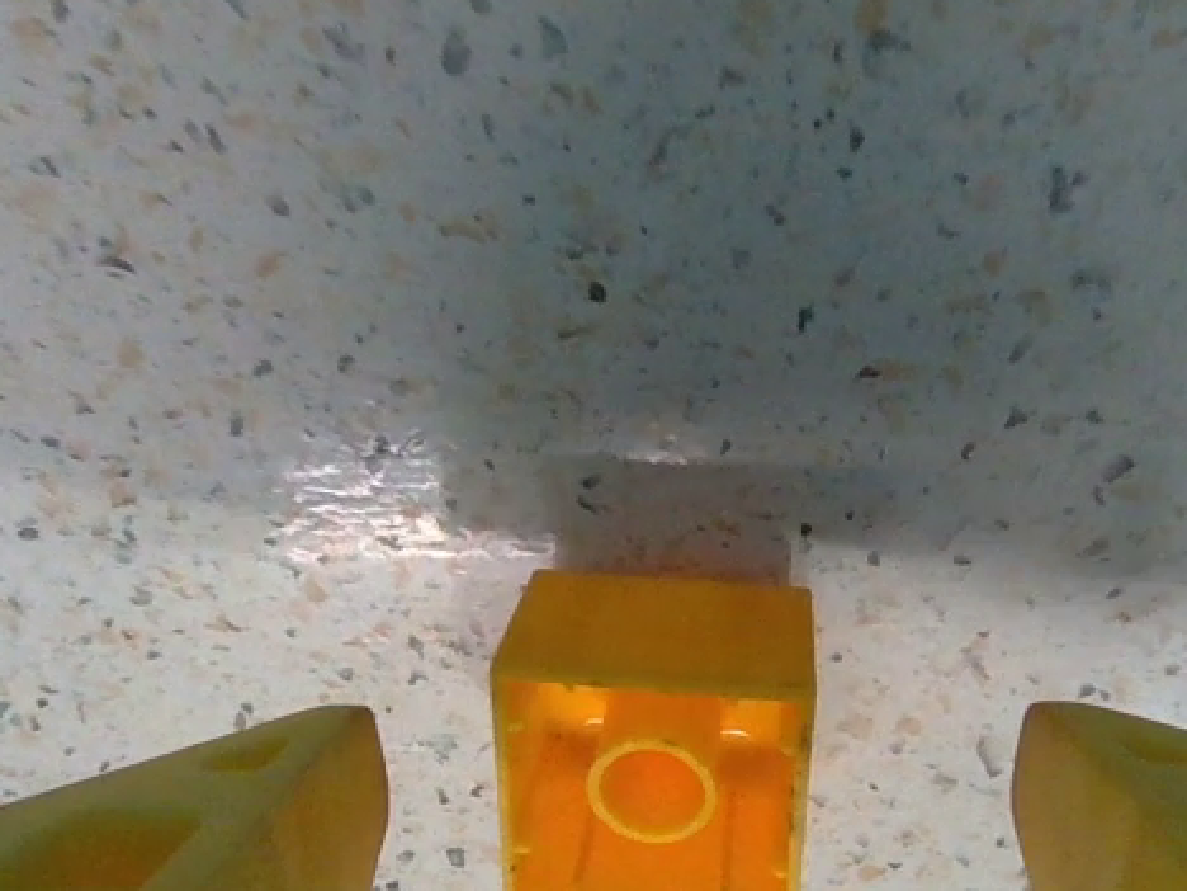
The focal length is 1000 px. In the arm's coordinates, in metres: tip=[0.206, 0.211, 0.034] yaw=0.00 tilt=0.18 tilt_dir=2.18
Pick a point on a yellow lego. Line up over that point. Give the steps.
Yellow lego: at (658, 783)
Spot straight below the gripper: (703, 721)
Error right in the picture ≈ -0.005 m
Error up in the picture ≈ -0.010 m
Picture right, in the arm's axes = (cos(yaw), sin(yaw)) = (cos(0.00), sin(0.00)) = (1.000, 0.000)
Picture up, in the arm's axes = (-sin(yaw), cos(yaw)) = (0.000, 1.000)
Move = error right × picture right + error up × picture up = -0.005 × (1.000, 0.000) + (-0.010) × (0.000, 1.000) = (-0.005, -0.010) m
Goal = tip + move = (0.206, 0.211) + (-0.005, -0.010) = (0.201, 0.201) m
Length of the move = √((-0.005)² + (-0.010)²) = 0.011 m
Lined up before moving (within 0.02 m)? 0.011 < 0.02, so yes
